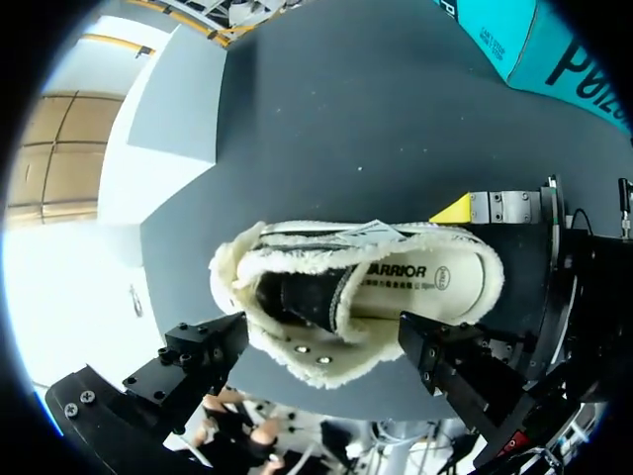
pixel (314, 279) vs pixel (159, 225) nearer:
Pixel (314, 279)
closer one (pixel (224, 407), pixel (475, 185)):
Pixel (475, 185)
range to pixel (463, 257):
12 cm
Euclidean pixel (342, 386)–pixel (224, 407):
132 cm
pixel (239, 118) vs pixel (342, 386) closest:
Pixel (342, 386)
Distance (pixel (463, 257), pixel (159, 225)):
50 cm
